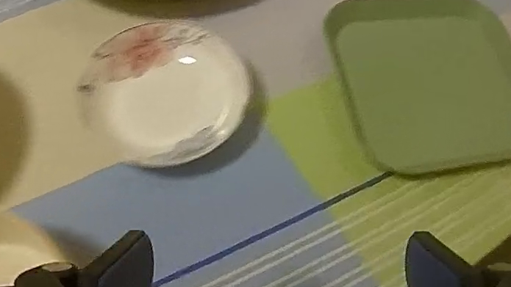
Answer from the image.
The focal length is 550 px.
<question>Were the photo reflected across its horizontal midline, where would the square green plate seen at <439, 88> end up, left or right?</question>
<answer>right</answer>
<question>If the gripper is at the image centre, which way, left or right, must it move in the image to get away from the small white saucer seen at <165, 88>?</question>
<answer>right</answer>
